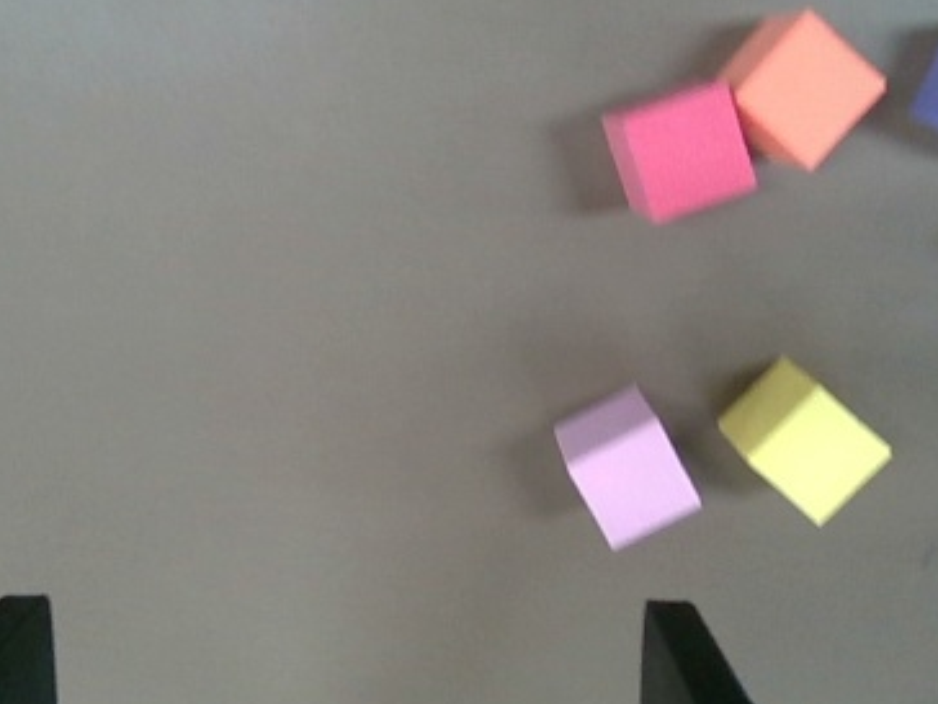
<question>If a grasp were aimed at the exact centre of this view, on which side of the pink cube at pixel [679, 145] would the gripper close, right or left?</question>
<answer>left</answer>
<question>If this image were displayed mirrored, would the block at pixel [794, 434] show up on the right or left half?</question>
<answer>left</answer>
